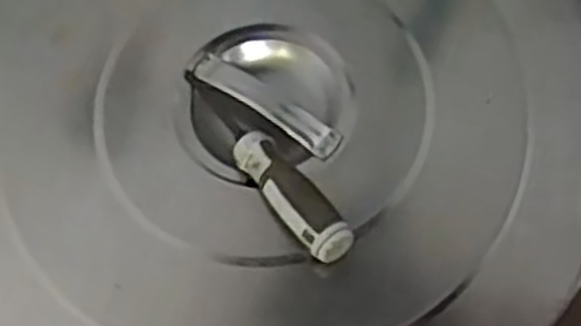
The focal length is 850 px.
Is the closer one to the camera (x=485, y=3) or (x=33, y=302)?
(x=33, y=302)

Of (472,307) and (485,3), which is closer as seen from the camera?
(472,307)

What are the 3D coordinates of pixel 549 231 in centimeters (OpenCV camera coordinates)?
(18.2, 4.8, 58.8)

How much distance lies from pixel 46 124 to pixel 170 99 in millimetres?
90

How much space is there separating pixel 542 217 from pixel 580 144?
70mm

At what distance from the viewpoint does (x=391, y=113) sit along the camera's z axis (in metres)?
0.631

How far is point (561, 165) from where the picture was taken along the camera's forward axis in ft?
1.999

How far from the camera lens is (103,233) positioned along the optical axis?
23.66 inches

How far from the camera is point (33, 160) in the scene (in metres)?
0.620

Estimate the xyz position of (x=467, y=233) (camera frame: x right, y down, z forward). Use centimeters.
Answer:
(12.2, 4.9, 58.3)

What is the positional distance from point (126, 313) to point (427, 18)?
1.032 feet

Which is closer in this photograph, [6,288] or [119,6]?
[6,288]

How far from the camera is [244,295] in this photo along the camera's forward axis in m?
0.569

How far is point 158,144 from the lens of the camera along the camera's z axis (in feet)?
2.072

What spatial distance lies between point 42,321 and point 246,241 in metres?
0.144

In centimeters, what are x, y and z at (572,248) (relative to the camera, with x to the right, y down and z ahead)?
(19.8, 6.0, 58.5)

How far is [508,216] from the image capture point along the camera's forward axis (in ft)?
1.932

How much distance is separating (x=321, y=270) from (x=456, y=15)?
9.10 inches

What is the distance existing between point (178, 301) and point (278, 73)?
184 mm

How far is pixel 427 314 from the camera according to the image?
0.565 metres

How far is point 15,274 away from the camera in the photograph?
0.595m
